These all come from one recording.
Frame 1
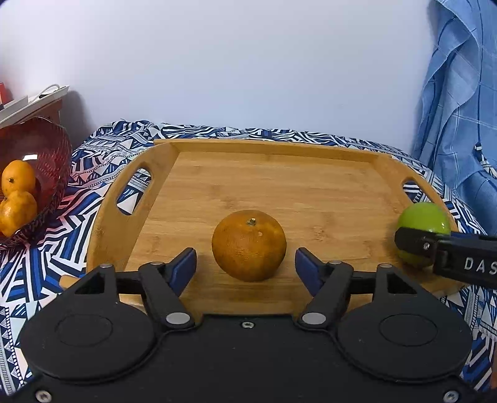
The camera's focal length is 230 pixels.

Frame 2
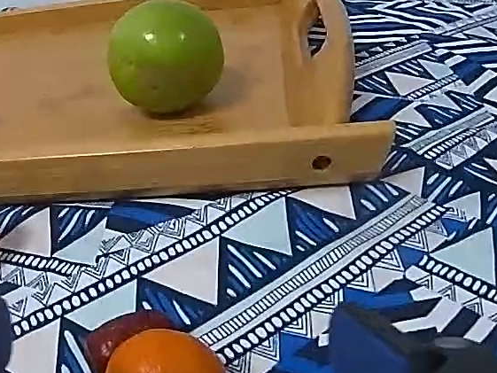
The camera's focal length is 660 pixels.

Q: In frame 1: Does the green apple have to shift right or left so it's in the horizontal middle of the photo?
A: left
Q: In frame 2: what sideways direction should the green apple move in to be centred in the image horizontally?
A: right
